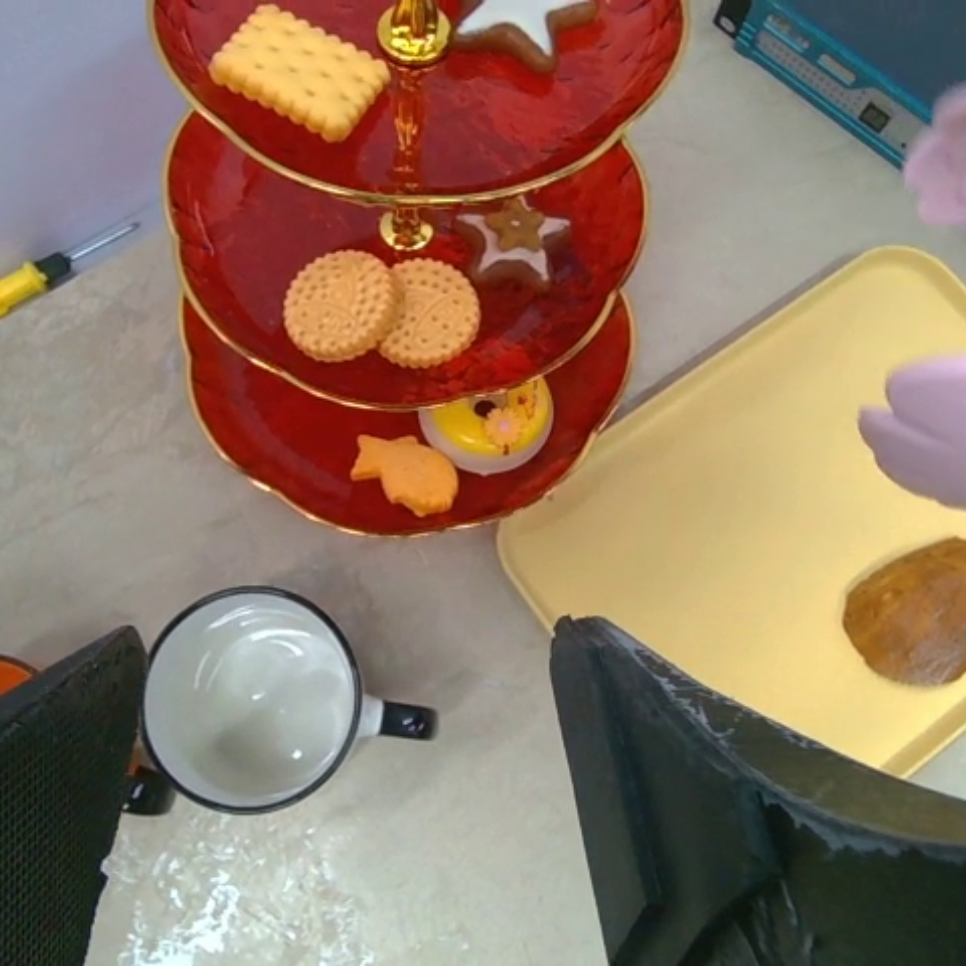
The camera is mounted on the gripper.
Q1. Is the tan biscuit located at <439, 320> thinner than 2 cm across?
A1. nope

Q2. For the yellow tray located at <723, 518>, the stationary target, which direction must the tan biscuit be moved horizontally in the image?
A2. right

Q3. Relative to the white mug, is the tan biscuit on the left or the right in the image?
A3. right

